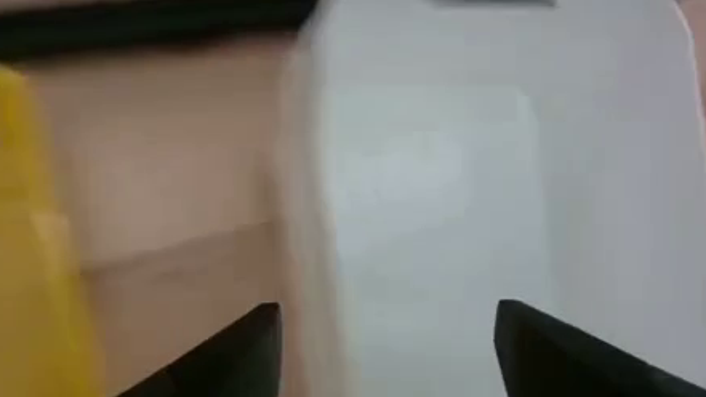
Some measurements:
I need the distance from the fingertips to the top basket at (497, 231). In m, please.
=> 0.204 m
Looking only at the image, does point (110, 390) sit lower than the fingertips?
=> yes
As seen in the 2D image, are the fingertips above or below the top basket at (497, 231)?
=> below
